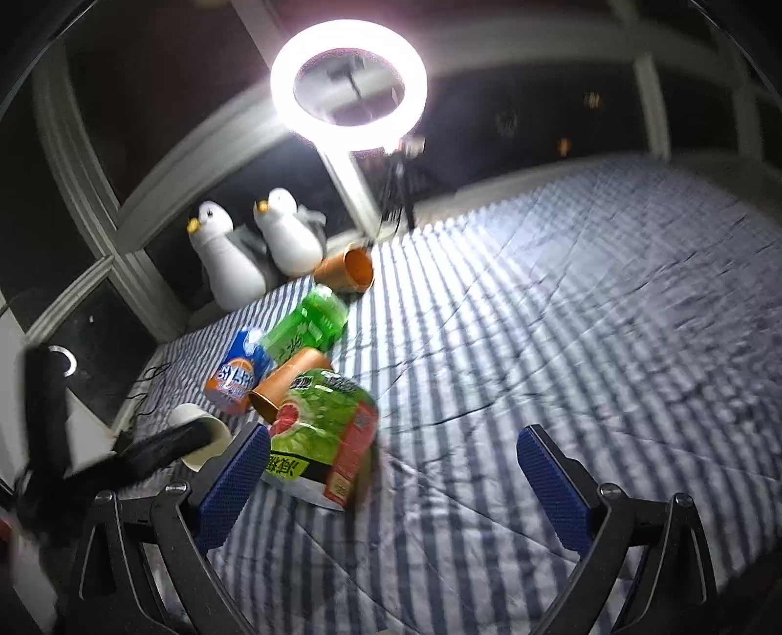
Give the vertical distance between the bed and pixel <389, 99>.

About 274 mm

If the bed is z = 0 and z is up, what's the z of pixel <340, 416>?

About 65 mm

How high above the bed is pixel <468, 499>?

About 0 mm

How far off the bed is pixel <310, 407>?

About 81 mm

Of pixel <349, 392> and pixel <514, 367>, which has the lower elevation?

Pixel <514, 367>

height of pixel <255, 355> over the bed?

About 35 mm

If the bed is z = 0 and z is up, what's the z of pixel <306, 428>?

About 77 mm

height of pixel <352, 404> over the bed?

About 61 mm

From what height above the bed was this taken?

About 230 mm

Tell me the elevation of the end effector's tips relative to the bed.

About 124 mm

